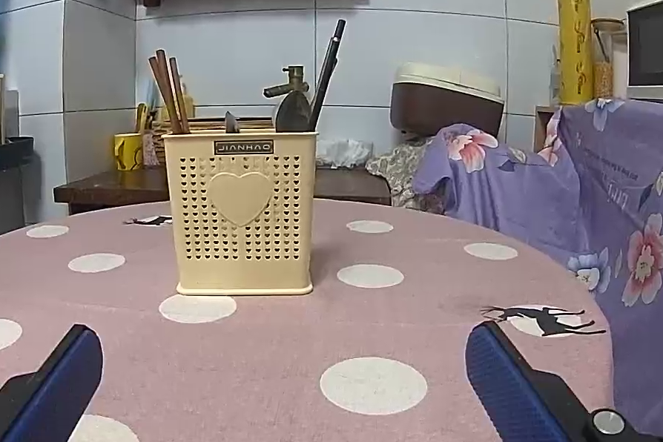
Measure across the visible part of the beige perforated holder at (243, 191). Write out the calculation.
True span ~ 13.0 cm
Edges: (172, 213), (311, 212)
Span in the image = sqrt((311 - 172)**2 + (213 - 212)**2) = 139 px
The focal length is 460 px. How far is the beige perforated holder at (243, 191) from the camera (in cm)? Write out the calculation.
Distance from the camera = focal length * true span / span in the image = 460 * 13.0 / 139 = 43.0 cm
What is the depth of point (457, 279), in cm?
46.1
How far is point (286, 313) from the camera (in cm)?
39.7
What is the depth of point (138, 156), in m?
1.30
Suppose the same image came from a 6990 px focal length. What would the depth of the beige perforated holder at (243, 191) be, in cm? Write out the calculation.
Distance from the camera = focal length * true span / span in the image = 6990 * 13.0 / 139 = 653.7 cm
